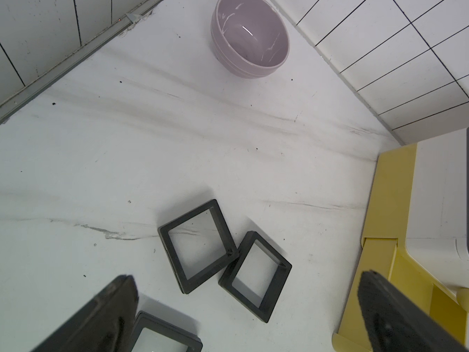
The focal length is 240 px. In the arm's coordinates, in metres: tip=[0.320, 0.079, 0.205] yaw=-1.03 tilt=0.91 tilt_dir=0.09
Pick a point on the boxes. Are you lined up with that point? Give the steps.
Boxes: at (198, 247)
Going straight down, the gripper lands at: (153, 251)
Error right in the picture: about 0.050 m
Error up in the picture: about 0.003 m
Picture right, in the arm's axes = (cos(yaw), sin(yaw)) = (cos(-1.03), sin(-1.03)) = (0.515, -0.857)
Picture up, in the arm's axes = (-sin(yaw), cos(yaw)) = (0.857, 0.515)
Move = error right * picture right + error up * picture up = 0.050 * (0.515, -0.857) + 0.003 * (0.857, 0.515) = (0.028, -0.041) m
Goal = tip + move = (0.320, 0.079) + (0.028, -0.041) = (0.348, 0.038) m
Distance to move = sqrt(0.028^2 + (-0.041)^2) = 0.050 m
Lined up (within 0.02 m)? 0.050 >= 0.02, so no
